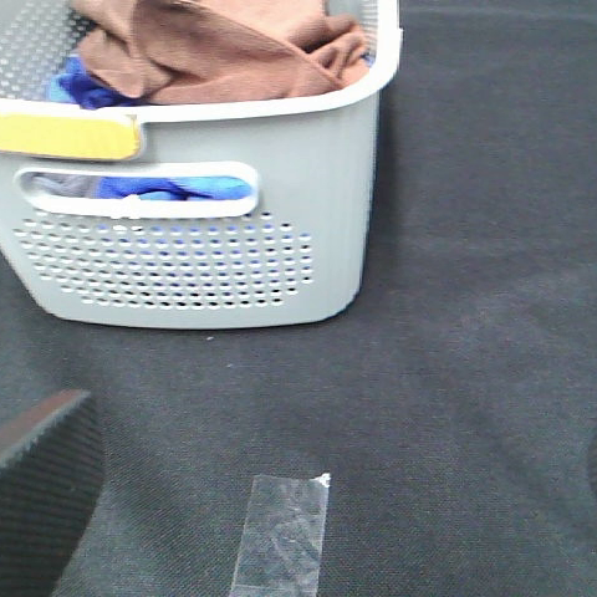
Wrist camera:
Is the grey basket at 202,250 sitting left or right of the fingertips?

left

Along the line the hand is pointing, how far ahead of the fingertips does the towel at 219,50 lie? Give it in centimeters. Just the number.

39.2

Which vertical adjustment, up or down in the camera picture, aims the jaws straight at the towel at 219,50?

up

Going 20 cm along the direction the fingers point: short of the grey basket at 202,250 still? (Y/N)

Y

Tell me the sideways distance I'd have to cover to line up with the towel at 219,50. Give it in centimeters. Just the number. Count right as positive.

-9.0

